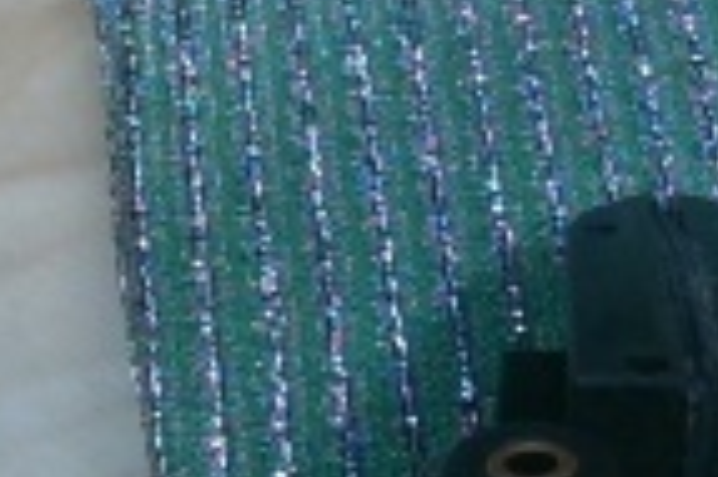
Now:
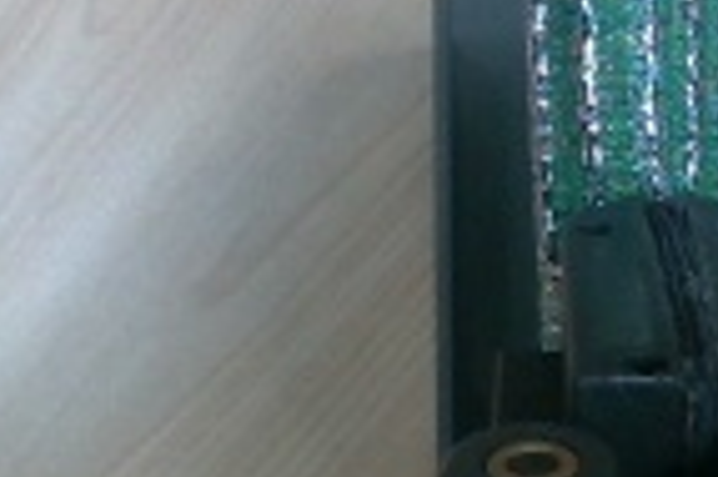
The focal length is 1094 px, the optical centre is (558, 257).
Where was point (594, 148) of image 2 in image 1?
moved
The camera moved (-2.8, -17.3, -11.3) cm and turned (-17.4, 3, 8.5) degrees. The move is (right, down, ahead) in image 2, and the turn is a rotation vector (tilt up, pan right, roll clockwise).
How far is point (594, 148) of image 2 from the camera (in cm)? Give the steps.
In image 1: it moved, so can't triangulate
Depth by eye ≈ 12.3 cm
